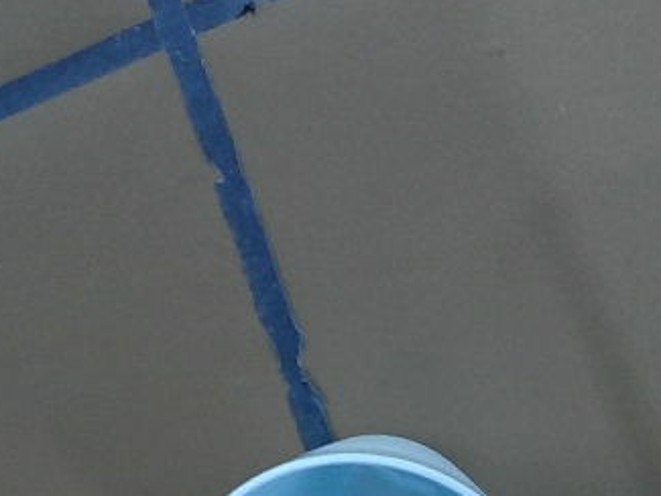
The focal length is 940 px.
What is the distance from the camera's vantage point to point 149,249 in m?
0.267

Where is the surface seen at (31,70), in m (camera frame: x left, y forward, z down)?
(0.088, 0.272, -0.053)

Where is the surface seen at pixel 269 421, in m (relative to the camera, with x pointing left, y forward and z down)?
(0.017, 0.262, 0.049)

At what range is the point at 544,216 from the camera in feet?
0.837

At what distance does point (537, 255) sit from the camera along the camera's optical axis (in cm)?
25.5

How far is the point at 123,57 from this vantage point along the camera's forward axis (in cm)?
26.9

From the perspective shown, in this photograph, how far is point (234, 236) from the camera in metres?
0.264

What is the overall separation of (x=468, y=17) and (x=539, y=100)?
0.029 metres

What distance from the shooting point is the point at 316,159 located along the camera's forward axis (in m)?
0.262

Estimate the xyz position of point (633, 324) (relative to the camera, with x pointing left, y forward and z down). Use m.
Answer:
(-0.077, 0.252, 0.020)

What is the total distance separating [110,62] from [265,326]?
0.089m

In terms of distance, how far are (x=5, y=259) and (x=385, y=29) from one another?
0.128 metres

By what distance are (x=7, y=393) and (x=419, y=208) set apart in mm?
132

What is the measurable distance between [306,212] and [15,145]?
90 millimetres

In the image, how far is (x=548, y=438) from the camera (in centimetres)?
25.4

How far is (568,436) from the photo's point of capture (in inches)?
9.97

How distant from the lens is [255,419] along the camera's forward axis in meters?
0.263

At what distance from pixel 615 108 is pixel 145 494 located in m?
0.166
